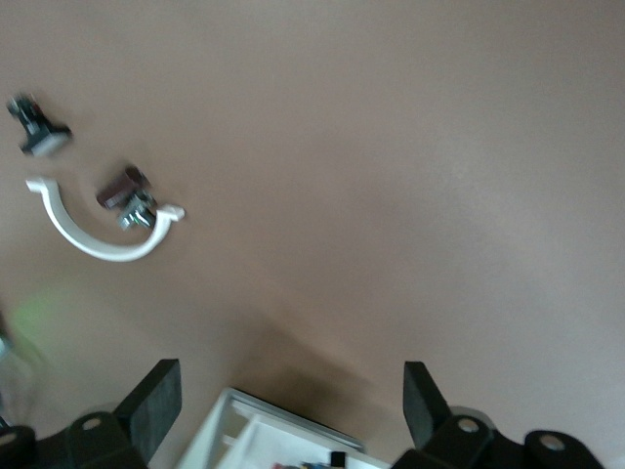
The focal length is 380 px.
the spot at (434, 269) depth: 20.7 inches
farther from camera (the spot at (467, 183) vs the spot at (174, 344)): the spot at (174, 344)
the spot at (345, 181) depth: 18.8 inches
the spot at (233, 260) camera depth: 21.1 inches
